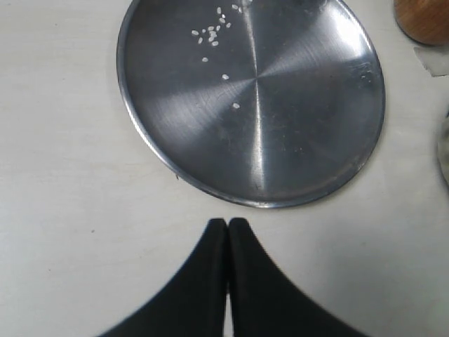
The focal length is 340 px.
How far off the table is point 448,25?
3.8 centimetres
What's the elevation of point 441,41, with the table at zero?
1.9 centimetres
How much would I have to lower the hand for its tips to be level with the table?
10.5 centimetres
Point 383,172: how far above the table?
0.0 centimetres
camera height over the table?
22.4 centimetres
